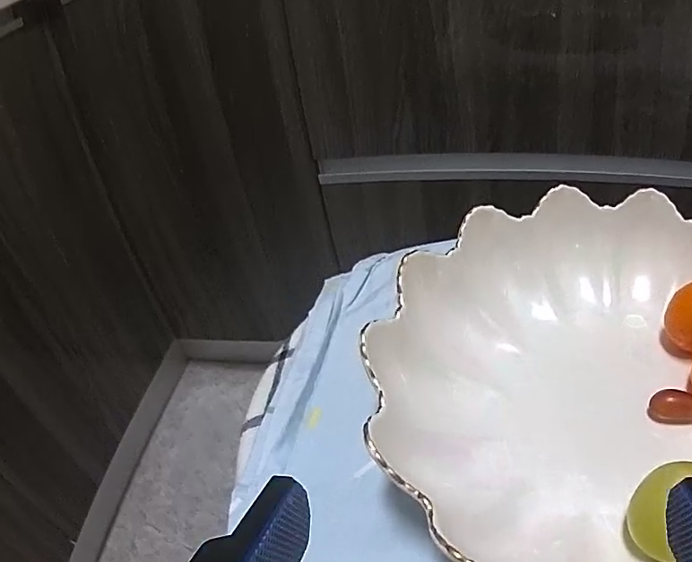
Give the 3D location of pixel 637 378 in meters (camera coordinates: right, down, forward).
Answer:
(0.171, 0.057, 0.289)

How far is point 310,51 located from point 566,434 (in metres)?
0.527

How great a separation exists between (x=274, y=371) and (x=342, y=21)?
42.1 cm

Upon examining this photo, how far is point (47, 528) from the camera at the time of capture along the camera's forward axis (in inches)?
26.85

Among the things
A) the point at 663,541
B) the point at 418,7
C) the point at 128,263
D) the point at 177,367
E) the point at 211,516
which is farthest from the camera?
the point at 177,367

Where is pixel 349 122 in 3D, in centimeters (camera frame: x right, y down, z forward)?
(-0.2, -19.7, 67.0)

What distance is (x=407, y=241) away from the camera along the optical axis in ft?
2.496

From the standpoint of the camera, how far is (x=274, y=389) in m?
0.353

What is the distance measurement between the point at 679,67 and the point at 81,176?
83.3 centimetres

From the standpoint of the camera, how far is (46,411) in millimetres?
716

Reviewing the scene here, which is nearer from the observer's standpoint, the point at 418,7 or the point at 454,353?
the point at 454,353

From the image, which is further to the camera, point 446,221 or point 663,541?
point 446,221

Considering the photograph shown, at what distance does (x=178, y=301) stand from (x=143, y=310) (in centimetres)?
6.9

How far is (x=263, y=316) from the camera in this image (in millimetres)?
942

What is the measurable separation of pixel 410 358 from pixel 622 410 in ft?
0.409

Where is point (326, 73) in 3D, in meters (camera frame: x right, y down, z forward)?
(-0.033, -0.248, 0.636)

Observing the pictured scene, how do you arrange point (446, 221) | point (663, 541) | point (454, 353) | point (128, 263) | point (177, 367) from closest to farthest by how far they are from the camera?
1. point (663, 541)
2. point (454, 353)
3. point (446, 221)
4. point (128, 263)
5. point (177, 367)

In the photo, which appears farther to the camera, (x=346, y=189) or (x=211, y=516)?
(x=211, y=516)

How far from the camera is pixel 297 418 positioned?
0.319 m

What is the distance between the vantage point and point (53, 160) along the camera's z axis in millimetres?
727

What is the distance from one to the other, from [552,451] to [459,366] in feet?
0.238

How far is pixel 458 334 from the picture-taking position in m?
0.316

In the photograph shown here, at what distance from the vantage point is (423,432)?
0.856 feet
